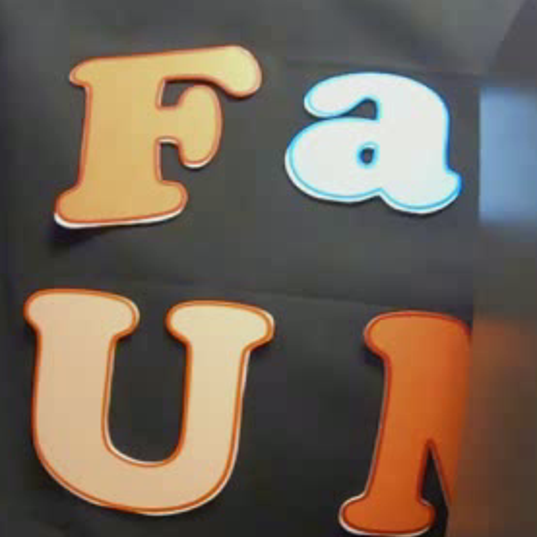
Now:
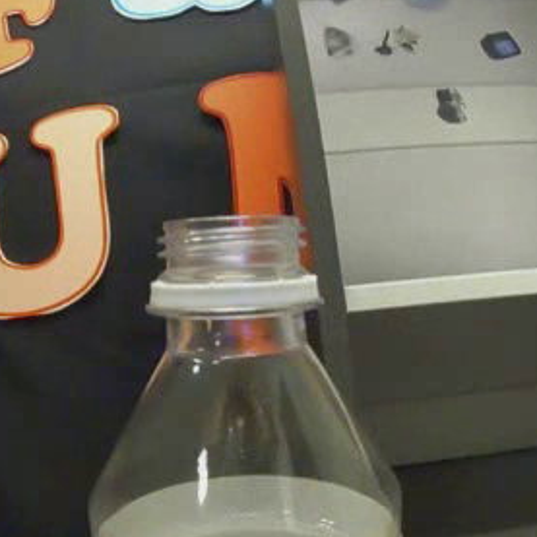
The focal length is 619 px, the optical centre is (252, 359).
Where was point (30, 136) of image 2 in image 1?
[166, 318]
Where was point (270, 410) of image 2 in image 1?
moved
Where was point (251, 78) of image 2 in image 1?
[431, 319]
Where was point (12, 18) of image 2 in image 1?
[166, 147]
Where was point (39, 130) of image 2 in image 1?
[178, 315]
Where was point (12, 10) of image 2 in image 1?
[168, 136]
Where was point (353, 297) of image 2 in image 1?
out of view
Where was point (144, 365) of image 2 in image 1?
out of view
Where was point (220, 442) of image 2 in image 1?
moved
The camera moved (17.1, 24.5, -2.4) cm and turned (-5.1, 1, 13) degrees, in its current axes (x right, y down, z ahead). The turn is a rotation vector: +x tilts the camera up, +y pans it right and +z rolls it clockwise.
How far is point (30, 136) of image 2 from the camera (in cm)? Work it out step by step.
Same point in image 1: (166, 318)
Lens distortion: too large to triangulate
Estimated depth ~ 77.3 cm
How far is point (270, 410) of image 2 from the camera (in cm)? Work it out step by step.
Same point in image 1: it moved, so can't triangulate
Estimated depth ~ 10.7 cm
